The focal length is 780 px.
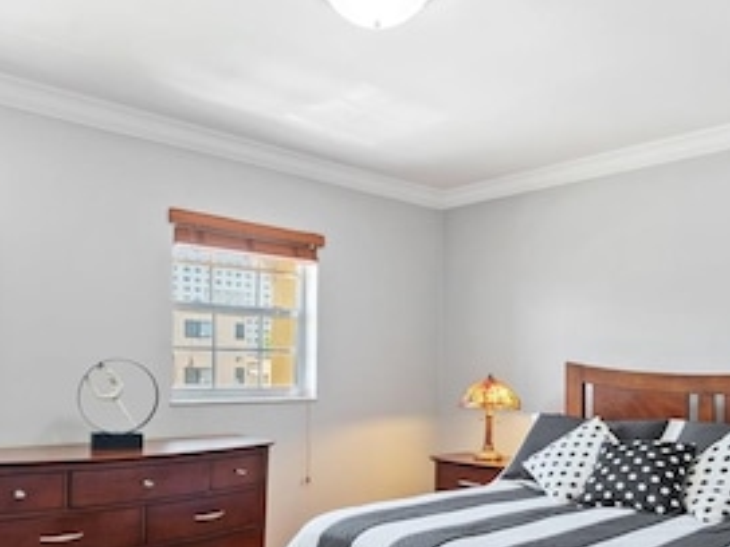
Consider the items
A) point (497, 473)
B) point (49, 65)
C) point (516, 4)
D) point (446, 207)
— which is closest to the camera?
point (516, 4)

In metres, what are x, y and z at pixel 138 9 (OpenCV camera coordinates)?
(-0.77, -0.87, 2.76)

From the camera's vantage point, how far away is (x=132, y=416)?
11.8 ft

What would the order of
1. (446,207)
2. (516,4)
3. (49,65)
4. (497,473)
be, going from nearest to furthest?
(516,4)
(49,65)
(497,473)
(446,207)

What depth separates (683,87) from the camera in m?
3.43

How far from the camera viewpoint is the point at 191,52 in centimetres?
310

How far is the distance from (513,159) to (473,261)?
802mm

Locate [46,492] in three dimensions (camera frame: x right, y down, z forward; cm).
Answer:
(-119, 82, 277)

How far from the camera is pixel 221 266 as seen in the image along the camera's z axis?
415 centimetres

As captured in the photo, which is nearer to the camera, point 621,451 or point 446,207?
point 621,451

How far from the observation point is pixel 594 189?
449 cm

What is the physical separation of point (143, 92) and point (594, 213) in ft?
8.16

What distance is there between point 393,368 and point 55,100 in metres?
2.45

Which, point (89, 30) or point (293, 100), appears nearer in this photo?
point (89, 30)

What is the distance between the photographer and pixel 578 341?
14.5 feet

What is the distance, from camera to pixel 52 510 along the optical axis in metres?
2.78

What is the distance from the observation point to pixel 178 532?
3.13 meters

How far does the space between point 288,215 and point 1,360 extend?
1.75 metres

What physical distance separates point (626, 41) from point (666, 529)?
174cm

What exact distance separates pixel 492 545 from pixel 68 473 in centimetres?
164

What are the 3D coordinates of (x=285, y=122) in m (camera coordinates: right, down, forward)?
(-0.38, -0.70, 3.85)

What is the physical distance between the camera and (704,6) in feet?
8.97

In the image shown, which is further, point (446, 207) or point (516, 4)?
point (446, 207)
